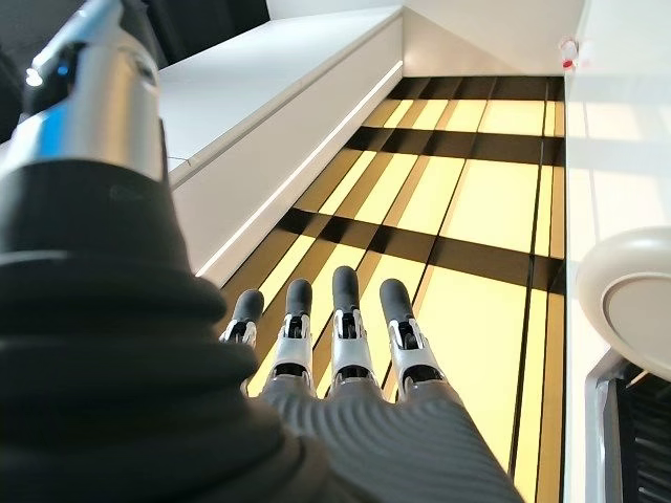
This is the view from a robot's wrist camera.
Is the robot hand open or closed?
The hand is open, with its fingers extended.
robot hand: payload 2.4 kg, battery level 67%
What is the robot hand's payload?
2.4 kg
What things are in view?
A robot hand, a sunlit wooden floor, white surfaces on both sides, a rounded white object and a small red and clear item.
From the viewpoint of this shot, is pixel <347, 143> under 3.2 feet away? Reply YES or NO.
NO
Report the depth value at pixel <525, 198>. I need it in feet.
I'd estimate 3.3 feet.
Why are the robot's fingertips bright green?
They aren't green; the fingertips are dark grey.
